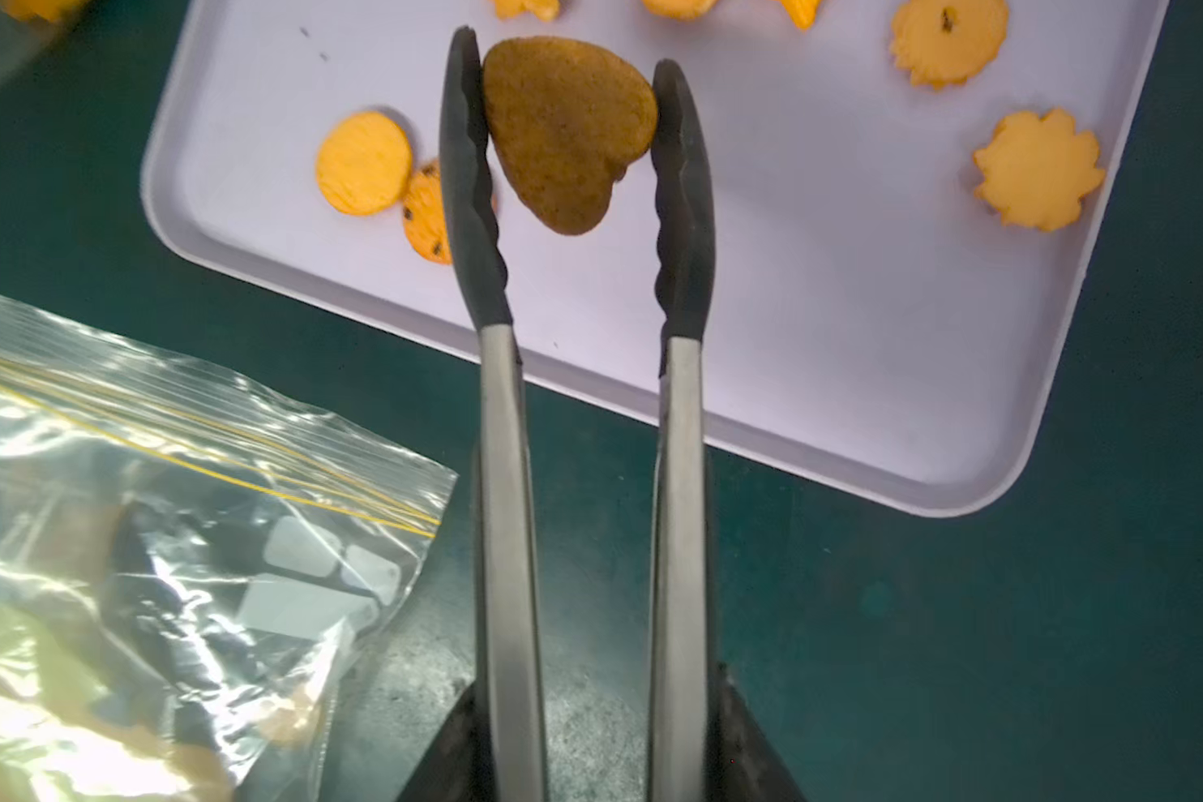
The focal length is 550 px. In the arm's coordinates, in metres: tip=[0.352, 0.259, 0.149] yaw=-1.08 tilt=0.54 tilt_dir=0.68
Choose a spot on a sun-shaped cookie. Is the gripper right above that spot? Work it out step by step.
Sun-shaped cookie: pixel (1038, 169)
Going straight down, the gripper lands at: (594, 720)
Gap right in the image ≈ 0.153 m
Gap up in the image ≈ 0.142 m
Image right, in the arm's axes = (cos(yaw), sin(yaw)) = (cos(-1.08), sin(-1.08)) = (0.471, -0.882)
Image up, in the arm's axes = (-sin(yaw), cos(yaw)) = (0.882, 0.471)
Move = gap right * image right + gap up * image up = 0.153 * (0.471, -0.882) + 0.142 * (0.882, 0.471) = (0.197, -0.068) m
Goal = tip + move = (0.352, 0.259) + (0.197, -0.068) = (0.549, 0.191) m
Length of the move = sqrt(0.197^2 + (-0.068)^2) = 0.208 m
Lined up (within 0.02 m)? 0.208 >= 0.02, so no
